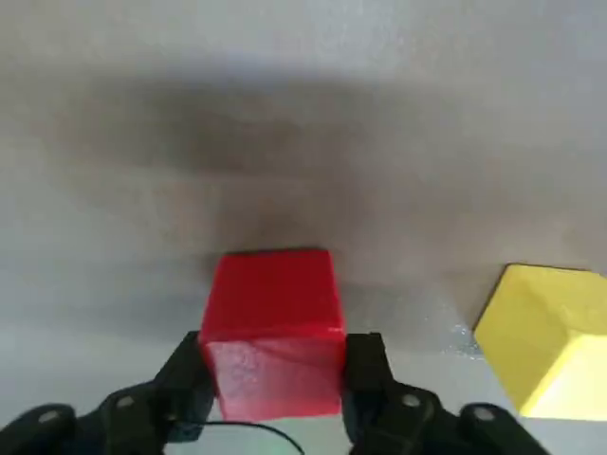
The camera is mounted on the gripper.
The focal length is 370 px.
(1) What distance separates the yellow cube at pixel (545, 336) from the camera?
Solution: 14.6 centimeters
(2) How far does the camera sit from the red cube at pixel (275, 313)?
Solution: 12.3 centimeters
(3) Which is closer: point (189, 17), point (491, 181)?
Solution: Point (189, 17)
